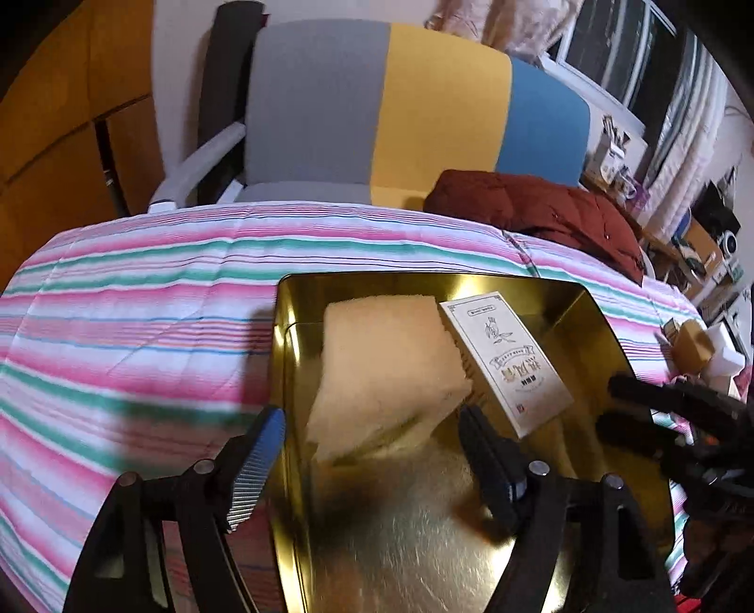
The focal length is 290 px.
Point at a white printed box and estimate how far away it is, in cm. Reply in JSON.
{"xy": [504, 358], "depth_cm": 15.3}
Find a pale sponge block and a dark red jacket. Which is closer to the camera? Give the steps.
Pale sponge block: pixel (386, 358), depth ≈ 14.2 cm
Dark red jacket: pixel (542, 207), depth ≈ 40.5 cm
Compare the depths: 14.2 < 40.5
Closer: pale sponge block
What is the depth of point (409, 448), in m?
0.17
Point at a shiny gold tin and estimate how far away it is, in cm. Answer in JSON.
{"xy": [400, 542], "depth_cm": 13.4}
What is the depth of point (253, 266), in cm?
25.1
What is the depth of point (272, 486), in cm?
10.7
